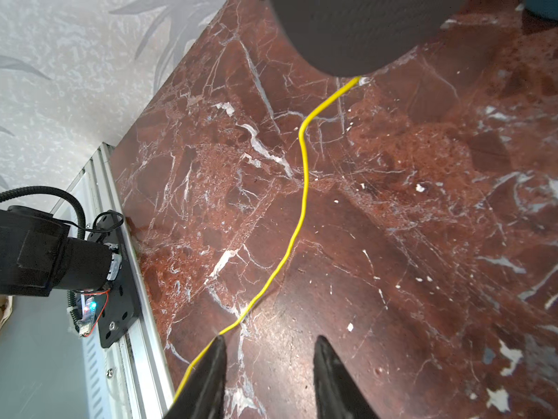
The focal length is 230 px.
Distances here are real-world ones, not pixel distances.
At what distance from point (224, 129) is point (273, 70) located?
3.92 inches

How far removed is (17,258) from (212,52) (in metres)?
0.386

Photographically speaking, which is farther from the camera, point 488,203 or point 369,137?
point 369,137

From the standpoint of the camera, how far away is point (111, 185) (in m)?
0.432

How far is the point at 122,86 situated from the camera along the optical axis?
1.584 ft

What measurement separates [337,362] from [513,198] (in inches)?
6.69

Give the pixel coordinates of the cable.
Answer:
(306, 182)

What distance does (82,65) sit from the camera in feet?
1.406

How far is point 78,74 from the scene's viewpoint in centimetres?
43.3

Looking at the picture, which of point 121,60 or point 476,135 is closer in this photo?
point 476,135

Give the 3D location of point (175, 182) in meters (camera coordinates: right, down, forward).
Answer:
(-0.155, -0.038, 0.343)

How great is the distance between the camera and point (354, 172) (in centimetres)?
22.1

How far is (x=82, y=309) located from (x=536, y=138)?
53.5 centimetres

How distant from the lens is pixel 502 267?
0.156 meters

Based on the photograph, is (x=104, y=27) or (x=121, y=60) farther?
(x=121, y=60)

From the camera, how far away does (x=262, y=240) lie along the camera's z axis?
0.243 m

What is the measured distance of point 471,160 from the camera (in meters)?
0.182

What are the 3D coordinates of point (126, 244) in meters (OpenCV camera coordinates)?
(-0.234, 0.050, 0.348)
